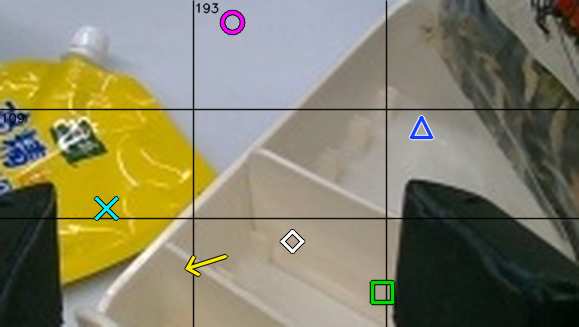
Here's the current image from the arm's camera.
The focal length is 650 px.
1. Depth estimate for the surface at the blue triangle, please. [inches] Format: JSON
{"result_in": 12.5}
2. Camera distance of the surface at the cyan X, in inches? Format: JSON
{"result_in": 10.6}
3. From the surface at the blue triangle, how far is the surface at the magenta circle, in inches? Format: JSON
{"result_in": 5.2}
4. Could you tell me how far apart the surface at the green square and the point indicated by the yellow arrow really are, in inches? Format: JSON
{"result_in": 2.9}
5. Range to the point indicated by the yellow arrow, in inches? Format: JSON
{"result_in": 7.6}
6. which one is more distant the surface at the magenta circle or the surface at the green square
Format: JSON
{"result": "surface at the magenta circle"}
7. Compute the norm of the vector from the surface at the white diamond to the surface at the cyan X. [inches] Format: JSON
{"result_in": 3.3}
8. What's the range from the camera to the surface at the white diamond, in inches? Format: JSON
{"result_in": 9.4}
